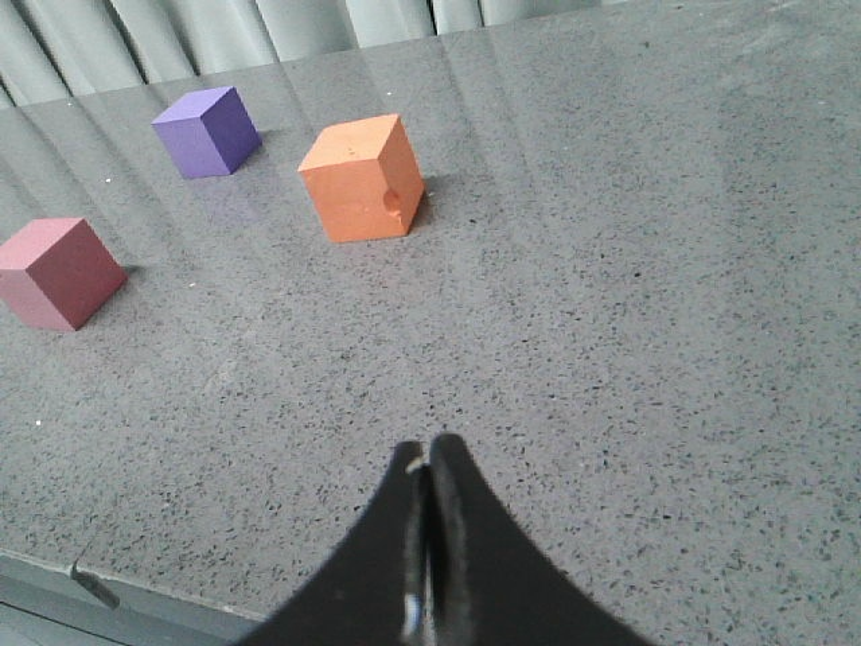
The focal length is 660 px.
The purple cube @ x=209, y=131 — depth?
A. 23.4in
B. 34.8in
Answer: A
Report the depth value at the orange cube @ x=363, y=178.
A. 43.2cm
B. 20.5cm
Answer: A
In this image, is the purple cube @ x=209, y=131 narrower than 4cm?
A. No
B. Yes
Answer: A
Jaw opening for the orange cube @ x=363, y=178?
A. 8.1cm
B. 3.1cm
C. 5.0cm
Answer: A
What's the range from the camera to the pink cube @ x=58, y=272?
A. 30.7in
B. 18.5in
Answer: B
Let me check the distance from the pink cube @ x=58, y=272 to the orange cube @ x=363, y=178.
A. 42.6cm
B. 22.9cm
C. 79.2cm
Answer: B
